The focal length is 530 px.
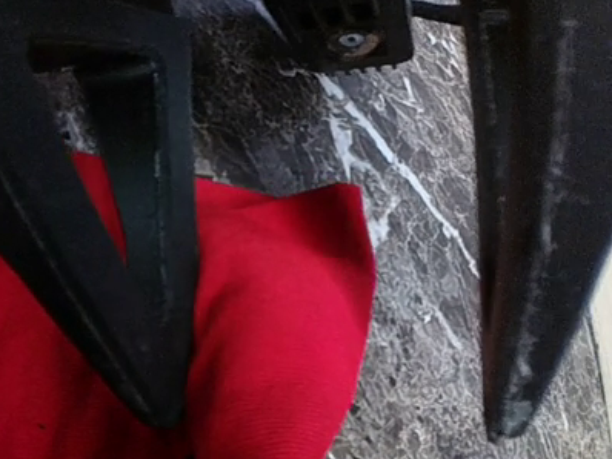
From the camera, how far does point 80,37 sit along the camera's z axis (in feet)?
0.222

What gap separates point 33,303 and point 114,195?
2.4cm

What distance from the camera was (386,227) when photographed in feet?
0.523

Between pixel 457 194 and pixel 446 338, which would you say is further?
pixel 457 194

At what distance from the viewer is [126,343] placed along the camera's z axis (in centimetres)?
7.1

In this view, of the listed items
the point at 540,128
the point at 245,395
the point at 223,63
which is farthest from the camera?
the point at 223,63

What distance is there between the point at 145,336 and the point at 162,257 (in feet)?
0.049

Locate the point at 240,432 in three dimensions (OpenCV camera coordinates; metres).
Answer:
(-0.009, 0.028, 0.069)

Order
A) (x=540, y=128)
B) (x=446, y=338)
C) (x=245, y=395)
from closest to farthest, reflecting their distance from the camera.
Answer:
(x=540, y=128) → (x=245, y=395) → (x=446, y=338)

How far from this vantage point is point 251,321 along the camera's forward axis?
87 mm

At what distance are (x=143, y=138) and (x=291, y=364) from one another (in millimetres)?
46

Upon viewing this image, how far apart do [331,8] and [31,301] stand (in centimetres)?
10.1

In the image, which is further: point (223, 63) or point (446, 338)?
point (446, 338)

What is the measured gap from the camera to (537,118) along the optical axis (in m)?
0.043

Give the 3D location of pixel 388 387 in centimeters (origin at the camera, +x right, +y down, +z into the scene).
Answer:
(2.3, 4.3, 13.9)

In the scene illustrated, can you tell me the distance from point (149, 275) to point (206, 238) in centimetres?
1.8

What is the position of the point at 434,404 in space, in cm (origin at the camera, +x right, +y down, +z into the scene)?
(3.9, 5.2, 14.9)

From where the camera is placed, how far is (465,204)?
19.5 cm

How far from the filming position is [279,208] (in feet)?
0.392

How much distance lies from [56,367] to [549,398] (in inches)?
7.56

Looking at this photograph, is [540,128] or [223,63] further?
[223,63]

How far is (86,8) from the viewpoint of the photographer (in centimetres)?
7.0

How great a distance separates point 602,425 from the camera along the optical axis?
0.754 ft
